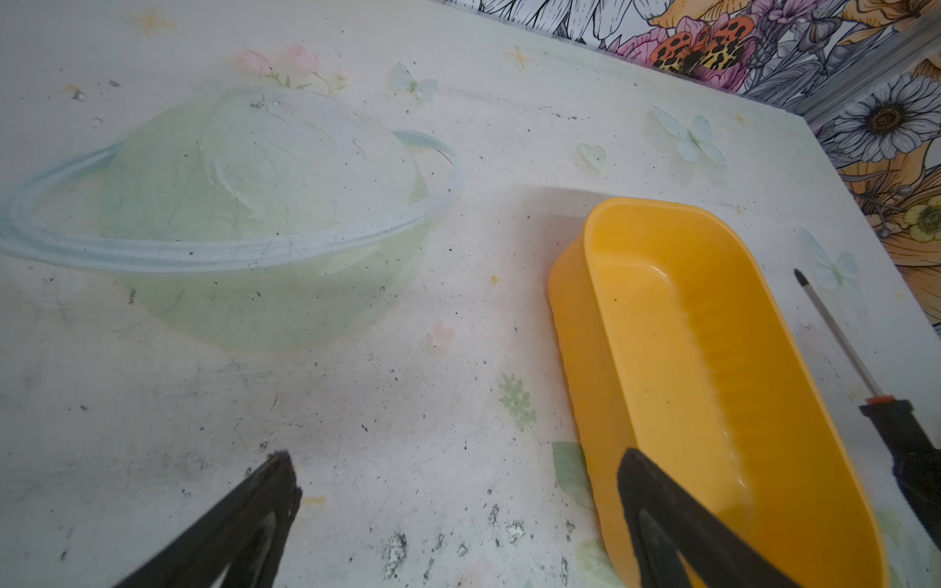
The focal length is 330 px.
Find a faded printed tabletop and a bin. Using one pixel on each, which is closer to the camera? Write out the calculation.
Faded printed tabletop: pixel (255, 203), depth ≈ 22.2 cm
Bin: pixel (687, 355), depth ≈ 28.6 cm
Depths: 22.2 < 28.6
Closer to the camera: faded printed tabletop
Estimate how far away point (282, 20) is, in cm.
29.4
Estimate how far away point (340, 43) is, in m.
0.306
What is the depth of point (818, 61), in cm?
54.3
